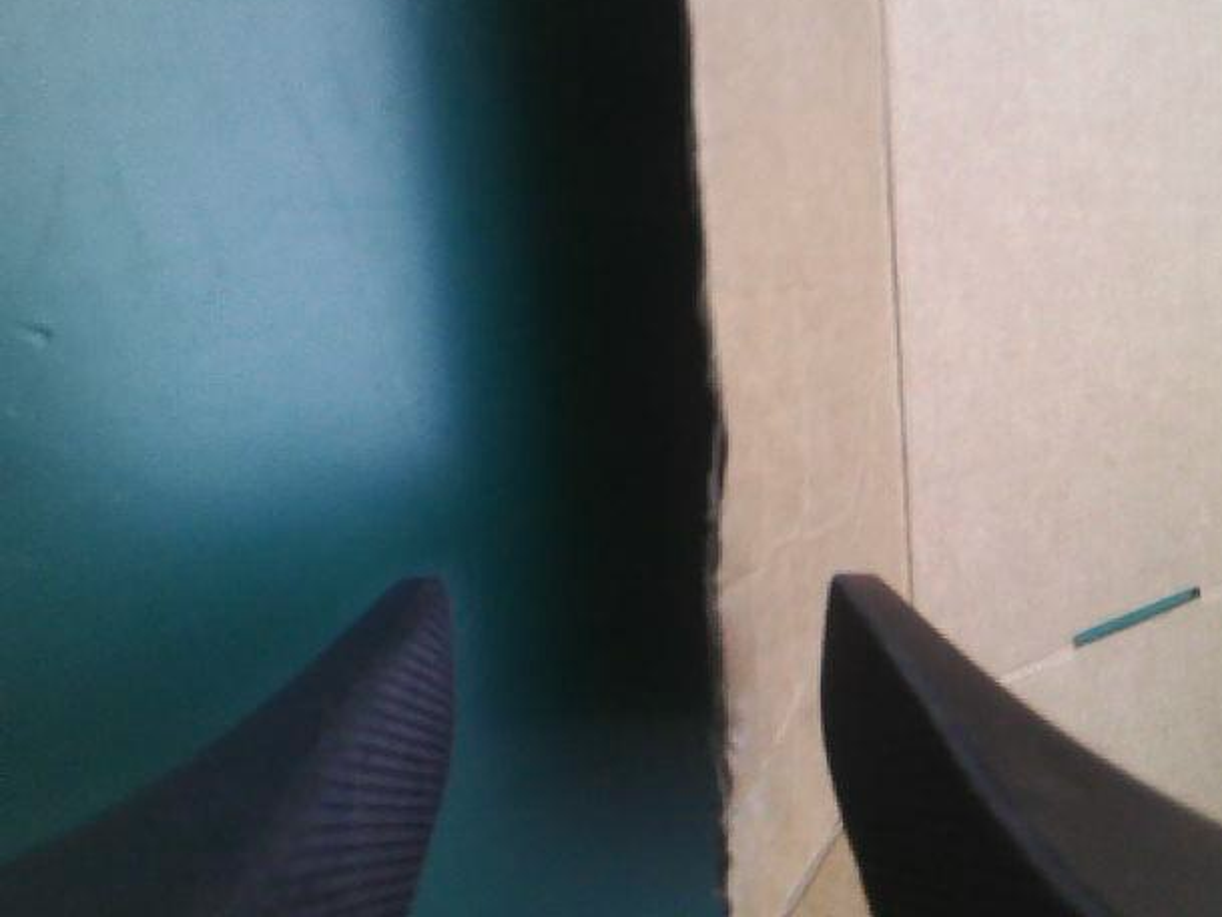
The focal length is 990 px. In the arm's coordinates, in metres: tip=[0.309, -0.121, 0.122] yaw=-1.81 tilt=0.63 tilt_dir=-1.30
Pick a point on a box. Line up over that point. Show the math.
Box: at (1084, 255)
Where the gripper would land: (475, 562)
Error right in the picture ≈ 0.167 m
Error up in the picture ≈ 0.052 m
Picture right, in the arm's axes = (cos(yaw), sin(yaw)) = (cos(-1.81), sin(-1.81)) = (-0.237, -0.972)
Picture up, in the arm's axes = (-sin(yaw), cos(yaw)) = (0.972, -0.237)
Move = error right × picture right + error up × picture up = 0.167 × (-0.237, -0.972) + 0.052 × (0.972, -0.237) = (0.011, -0.175) m
Target = tip + move = (0.309, -0.121) + (0.011, -0.175) = (0.320, -0.296) m
Distance to move = √(0.011² + (-0.175)²) = 0.175 m
Lined up before the move (within 0.02 m)? 0.175 ≥ 0.02, so no
